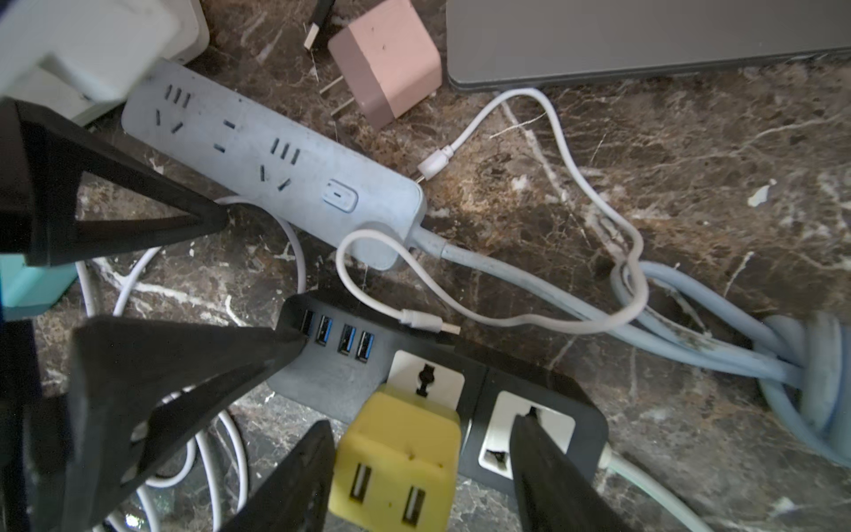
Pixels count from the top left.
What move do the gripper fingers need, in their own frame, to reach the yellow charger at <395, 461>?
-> left by 0.9 cm, down by 0.5 cm, back by 0.5 cm
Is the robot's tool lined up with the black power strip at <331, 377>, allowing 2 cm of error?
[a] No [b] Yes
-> [a] No
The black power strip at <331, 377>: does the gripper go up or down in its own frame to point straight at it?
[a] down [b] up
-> [a] down
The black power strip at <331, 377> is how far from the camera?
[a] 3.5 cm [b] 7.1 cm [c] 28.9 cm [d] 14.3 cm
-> [d] 14.3 cm
